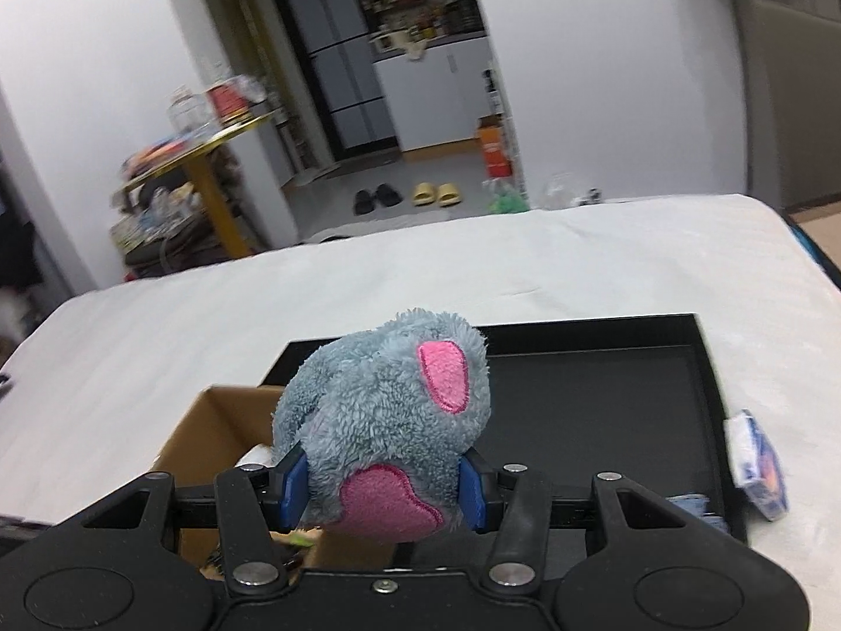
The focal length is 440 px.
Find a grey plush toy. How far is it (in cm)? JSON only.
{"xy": [383, 420], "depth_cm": 11.2}
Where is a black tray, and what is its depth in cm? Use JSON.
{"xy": [600, 395], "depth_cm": 31.3}
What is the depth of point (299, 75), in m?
2.78
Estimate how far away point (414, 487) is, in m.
0.11
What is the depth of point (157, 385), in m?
0.56
